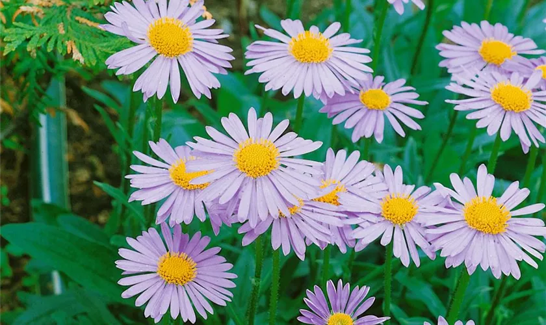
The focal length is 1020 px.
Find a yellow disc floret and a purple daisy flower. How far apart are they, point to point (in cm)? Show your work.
Yellow disc floret: pixel (310, 47), depth ≈ 37.5 cm
Purple daisy flower: pixel (255, 166), depth ≈ 32.0 cm
Offset in the image plane ≈ 4.8 cm
Depth offset = 37.5 - 32.0 = 5.5 cm
Straight-line distance = √(offset in the image plane² + depth offset²) = √(4.8² + 5.5²) = 7.3 cm
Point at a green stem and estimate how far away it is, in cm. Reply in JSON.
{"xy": [442, 145], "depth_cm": 46.0}
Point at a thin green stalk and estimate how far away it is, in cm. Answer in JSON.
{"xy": [388, 279], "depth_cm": 35.3}
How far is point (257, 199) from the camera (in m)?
0.315
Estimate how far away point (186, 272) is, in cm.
33.3
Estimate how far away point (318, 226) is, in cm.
32.2
